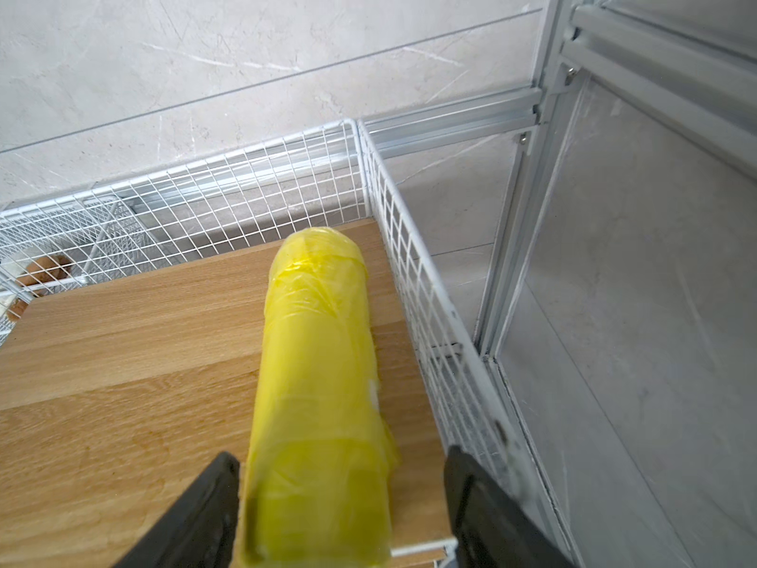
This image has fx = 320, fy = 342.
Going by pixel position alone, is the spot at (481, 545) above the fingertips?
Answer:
no
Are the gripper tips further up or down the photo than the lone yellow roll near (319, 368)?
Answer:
down
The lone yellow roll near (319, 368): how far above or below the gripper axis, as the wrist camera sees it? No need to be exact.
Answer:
up 1 cm
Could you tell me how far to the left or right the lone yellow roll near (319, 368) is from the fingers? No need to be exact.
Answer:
left 1 cm
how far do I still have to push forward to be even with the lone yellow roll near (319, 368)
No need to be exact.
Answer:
3 cm
